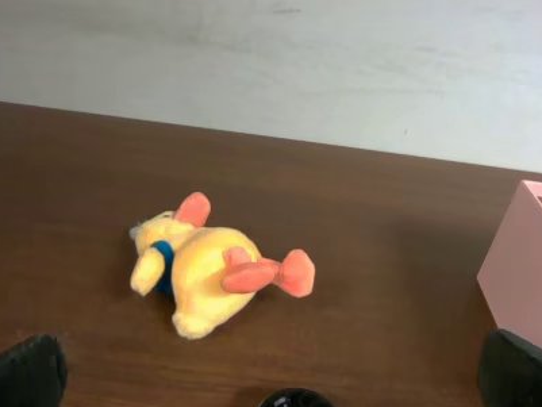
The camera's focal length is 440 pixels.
more distant of the spot at [234, 135] / the spot at [125, 231]: the spot at [234, 135]
nearer of the spot at [164, 166] and the spot at [22, 76]: the spot at [164, 166]
distance the spot at [234, 135] to the spot at [164, 166]: 5.4 inches
depth of the spot at [226, 189]: 19.4 inches
estimated depth of the spot at [418, 139]: 24.2 inches
the spot at [125, 231] to the spot at [226, 189] dist: 5.0 inches
